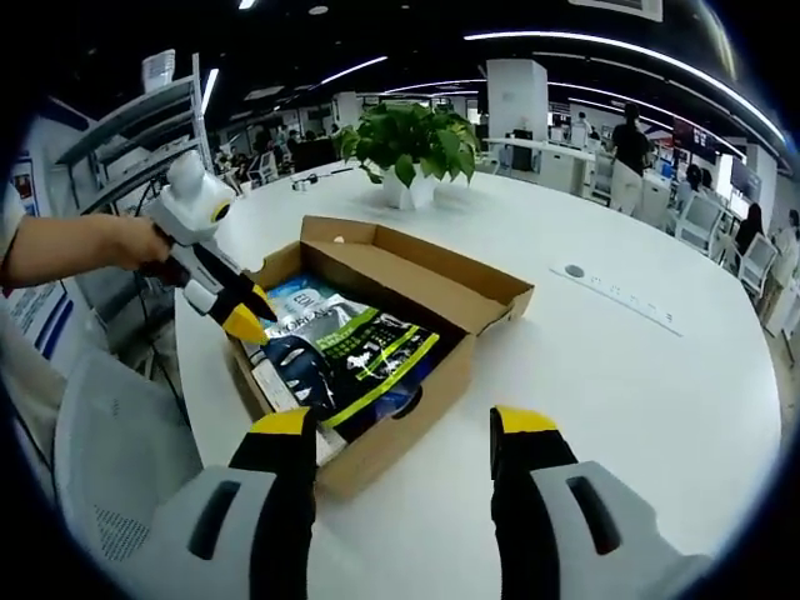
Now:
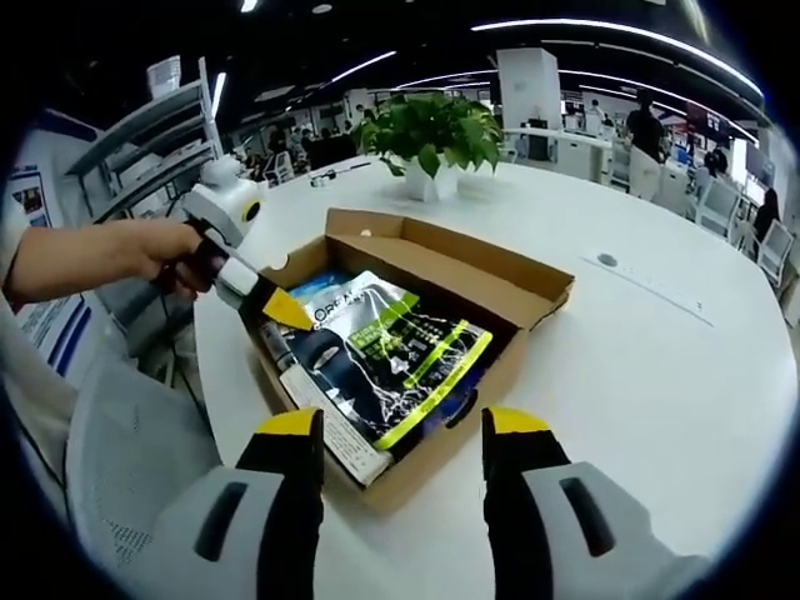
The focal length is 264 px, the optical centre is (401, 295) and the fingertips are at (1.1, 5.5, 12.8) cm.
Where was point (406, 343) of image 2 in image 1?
[362, 345]
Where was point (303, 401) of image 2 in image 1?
[271, 394]
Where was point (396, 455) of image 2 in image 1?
[349, 441]
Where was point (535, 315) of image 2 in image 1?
[484, 321]
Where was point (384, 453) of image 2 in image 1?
[339, 439]
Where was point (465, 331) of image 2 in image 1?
[415, 335]
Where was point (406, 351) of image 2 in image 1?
[362, 352]
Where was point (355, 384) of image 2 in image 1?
[314, 377]
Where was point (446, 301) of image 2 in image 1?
[404, 307]
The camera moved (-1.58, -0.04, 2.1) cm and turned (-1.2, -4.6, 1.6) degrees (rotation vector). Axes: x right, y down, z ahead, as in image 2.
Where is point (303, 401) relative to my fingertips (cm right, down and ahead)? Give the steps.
Match in image 1: (271, 394)
Lens distortion: too large to triangulate
Estimated depth ≈ 17.8 cm
Right of the camera ≈ -7.4 cm
Down from the camera ≈ 8.0 cm
From the fingertips = (right, down, depth) - fingertips = (-7.4, 8.0, 17.8) - (1.1, 5.5, 12.8) = (-8.5, 2.5, 5.0) cm
Between the fingers? no
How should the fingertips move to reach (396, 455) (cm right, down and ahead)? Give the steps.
Match in image 1: (349, 441)
Lens distortion: large, but it has little effect on this depth
With the camera's turn undone = (349, 441) rotated by (1.2, 4.6, -1.6) degrees = (375, 433)
Parallax in y = 433 - 455 = -22 px
Pixels from centre = 433 - 295 = 138 px
Depth = (focal length · move down - pixels from centre · move ahead) / parallax = (264 · (-0.04) - 138 · 2.1) / (-22) = (-10.56 - 289.8) / (-22) = -300.36 / (-22) = 13.7 cm
Right of the camera ≈ -0.3 cm
Down from the camera ≈ 9.6 cm
From the fingertips = (right, down, depth) - fingertips = (-0.3, 9.6, 13.7) - (1.1, 5.5, 12.8) = (-1.4, 4.1, 0.9) cm
Between the fingers? no
